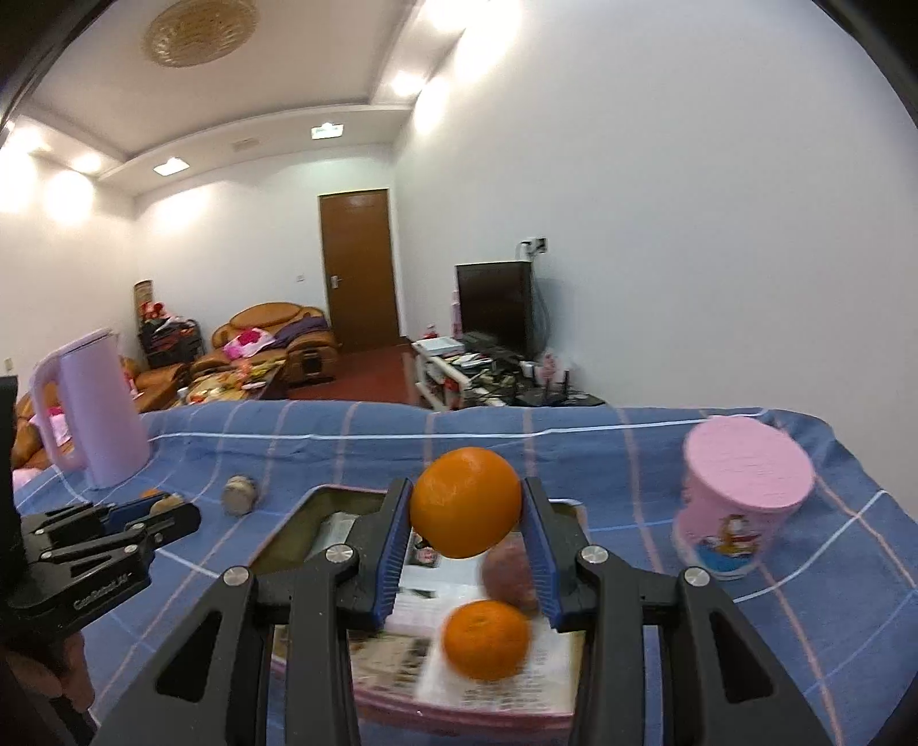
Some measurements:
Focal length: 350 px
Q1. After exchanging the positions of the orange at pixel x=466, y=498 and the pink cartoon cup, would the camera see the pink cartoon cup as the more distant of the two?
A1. No

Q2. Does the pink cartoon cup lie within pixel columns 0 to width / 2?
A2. No

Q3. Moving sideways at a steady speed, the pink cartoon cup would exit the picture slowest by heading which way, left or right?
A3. Left

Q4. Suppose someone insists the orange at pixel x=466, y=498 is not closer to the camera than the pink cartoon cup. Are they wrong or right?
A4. Wrong

